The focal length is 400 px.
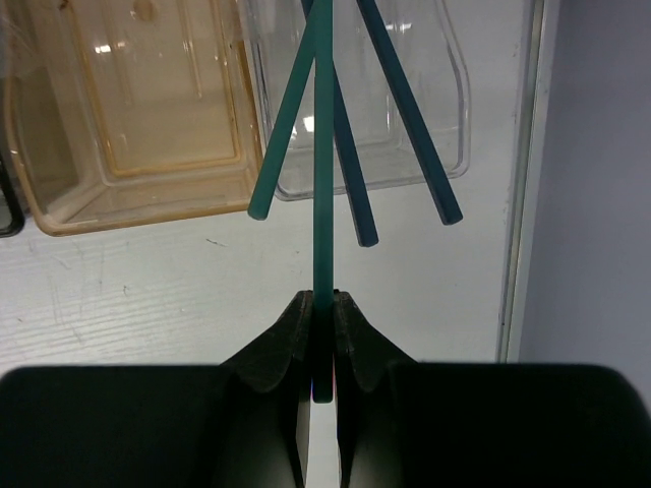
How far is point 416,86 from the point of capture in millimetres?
210

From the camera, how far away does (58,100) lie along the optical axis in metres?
0.18

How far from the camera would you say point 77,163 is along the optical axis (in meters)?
0.19

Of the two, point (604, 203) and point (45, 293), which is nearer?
point (45, 293)

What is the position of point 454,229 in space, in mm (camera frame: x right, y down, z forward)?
(81, -8, 244)

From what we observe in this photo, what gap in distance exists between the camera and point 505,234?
0.25m

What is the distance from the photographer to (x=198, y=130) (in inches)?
7.72

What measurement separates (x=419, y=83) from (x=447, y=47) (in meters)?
0.02

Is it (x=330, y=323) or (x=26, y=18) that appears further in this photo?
(x=26, y=18)

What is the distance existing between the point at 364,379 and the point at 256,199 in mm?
82

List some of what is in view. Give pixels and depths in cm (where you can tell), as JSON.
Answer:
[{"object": "clear bin", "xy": [448, 153]}, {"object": "teal chopstick", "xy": [323, 183], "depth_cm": 12.4}, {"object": "orange-tan bin", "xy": [132, 183], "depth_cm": 19.8}]

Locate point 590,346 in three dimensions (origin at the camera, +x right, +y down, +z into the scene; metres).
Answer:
(0.180, 0.070, 0.266)

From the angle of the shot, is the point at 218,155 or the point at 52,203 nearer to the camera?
the point at 52,203

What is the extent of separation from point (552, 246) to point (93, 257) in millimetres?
289

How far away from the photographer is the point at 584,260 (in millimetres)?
259

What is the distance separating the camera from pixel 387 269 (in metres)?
0.24

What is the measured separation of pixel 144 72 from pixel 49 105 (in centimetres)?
4.2

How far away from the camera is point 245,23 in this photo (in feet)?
0.47
